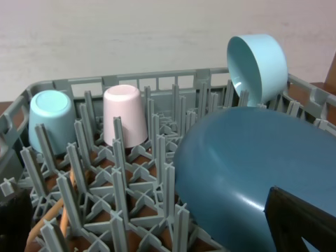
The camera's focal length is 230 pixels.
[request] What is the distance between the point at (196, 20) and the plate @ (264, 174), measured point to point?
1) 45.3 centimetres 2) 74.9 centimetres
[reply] 1
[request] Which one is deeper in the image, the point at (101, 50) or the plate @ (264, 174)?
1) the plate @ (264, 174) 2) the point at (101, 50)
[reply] 2
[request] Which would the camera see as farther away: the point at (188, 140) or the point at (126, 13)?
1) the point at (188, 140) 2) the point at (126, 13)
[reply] 2
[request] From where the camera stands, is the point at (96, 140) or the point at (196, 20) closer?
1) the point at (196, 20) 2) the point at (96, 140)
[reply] 2
